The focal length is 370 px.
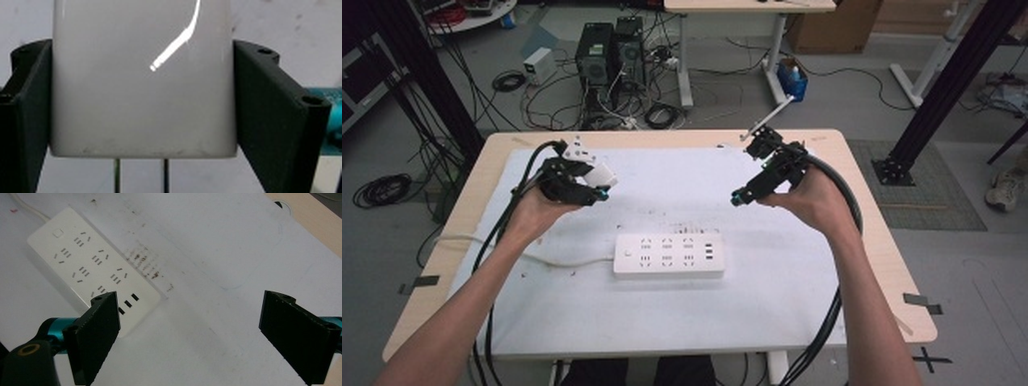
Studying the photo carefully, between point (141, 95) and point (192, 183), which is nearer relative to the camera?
point (141, 95)

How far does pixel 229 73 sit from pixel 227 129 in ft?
0.046

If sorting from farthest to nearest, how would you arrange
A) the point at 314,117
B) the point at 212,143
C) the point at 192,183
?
the point at 192,183, the point at 212,143, the point at 314,117

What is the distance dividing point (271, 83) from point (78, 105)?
4.3 cm

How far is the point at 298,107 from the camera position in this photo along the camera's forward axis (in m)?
0.072

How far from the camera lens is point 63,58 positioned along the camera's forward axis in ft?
0.284

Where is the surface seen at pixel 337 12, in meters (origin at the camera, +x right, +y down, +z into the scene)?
(0.102, -0.053, 0.244)

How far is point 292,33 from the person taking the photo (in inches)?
9.51

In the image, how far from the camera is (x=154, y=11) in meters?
0.087

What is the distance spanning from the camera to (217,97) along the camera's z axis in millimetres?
94

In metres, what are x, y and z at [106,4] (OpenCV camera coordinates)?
(-0.016, -0.022, 0.086)

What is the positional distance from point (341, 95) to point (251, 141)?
21 mm

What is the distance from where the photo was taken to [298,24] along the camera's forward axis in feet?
0.798

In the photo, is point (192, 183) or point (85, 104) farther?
point (192, 183)

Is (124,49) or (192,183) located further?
(192,183)

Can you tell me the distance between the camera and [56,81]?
0.087 meters

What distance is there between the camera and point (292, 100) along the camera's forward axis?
0.074m

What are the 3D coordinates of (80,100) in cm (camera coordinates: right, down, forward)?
(-2.2, 0.1, 8.7)

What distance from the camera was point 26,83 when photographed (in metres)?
0.072

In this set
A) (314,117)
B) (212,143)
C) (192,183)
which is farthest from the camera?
(192,183)

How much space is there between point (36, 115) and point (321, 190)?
15.0cm

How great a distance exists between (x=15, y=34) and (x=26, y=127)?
0.214 metres
